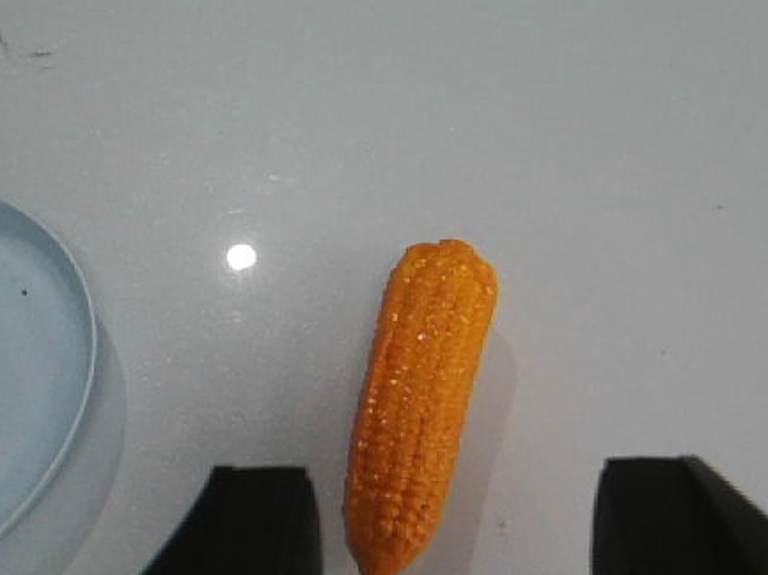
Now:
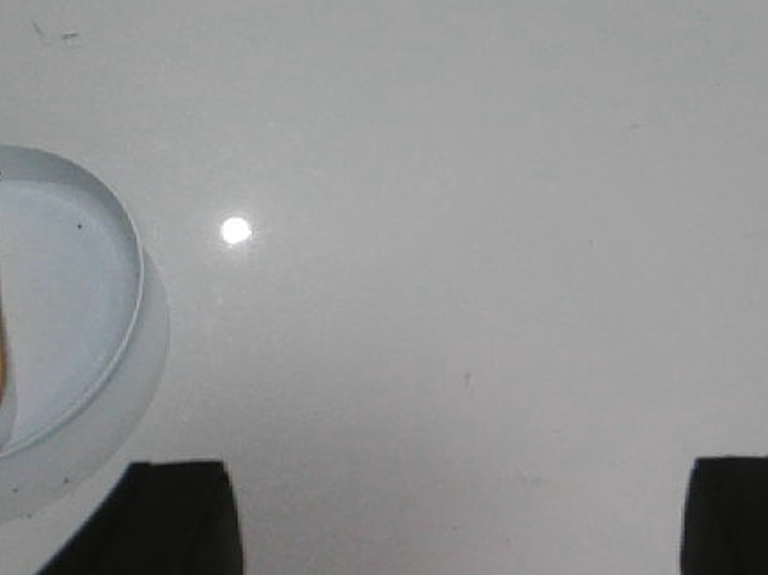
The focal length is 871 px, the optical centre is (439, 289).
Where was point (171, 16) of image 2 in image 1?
[162, 38]
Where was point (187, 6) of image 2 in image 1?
[182, 27]
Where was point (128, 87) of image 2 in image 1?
[103, 121]
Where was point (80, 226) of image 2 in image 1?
[26, 291]
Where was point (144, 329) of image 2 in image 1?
[92, 431]
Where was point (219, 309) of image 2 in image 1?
[189, 410]
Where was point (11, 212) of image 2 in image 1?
out of view
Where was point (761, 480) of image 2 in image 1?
on the gripper
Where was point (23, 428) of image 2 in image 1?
out of view
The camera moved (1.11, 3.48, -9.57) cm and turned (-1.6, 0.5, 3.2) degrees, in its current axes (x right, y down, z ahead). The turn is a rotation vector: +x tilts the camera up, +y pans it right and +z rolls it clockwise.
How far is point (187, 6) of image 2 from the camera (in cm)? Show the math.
Same point in image 1: (182, 27)
Lens distortion: small
Corrected for the turn = (182, 27) rotated by (1.6, -0.5, -3.2) degrees = (156, 15)
Shift in x = 156 − 187 = -31 px
Pixels from centre = 156 − 439 = -283 px
Depth = (focal length × move right − pixels from centre × move ahead) ÷ shift = (871 × 1.11 − (-283) × (-9.57)) ÷ (-31) = (966.81 − 2708.31) ÷ (-31) = -1741.5 ÷ (-31) = 56.2 cm
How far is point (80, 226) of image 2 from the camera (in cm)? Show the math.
Same point in image 1: (26, 291)
Lens distortion: small
Corrected for the turn = (26, 291) rotated by (1.6, -0.5, -3.2) degrees = (17, 290)
Shift in y = 290 − 226 = 64 px
Pixels from centre = 290 − 289 = 1 px
Depth = (focal length × move down − pixels from centre × move ahead) ÷ shift = (871 × 3.48 − 1 × (-9.57)) ÷ 64 = (3031.08 − (-9.57)) ÷ 64 = 3040.65 ÷ 64 = 47.5 cm
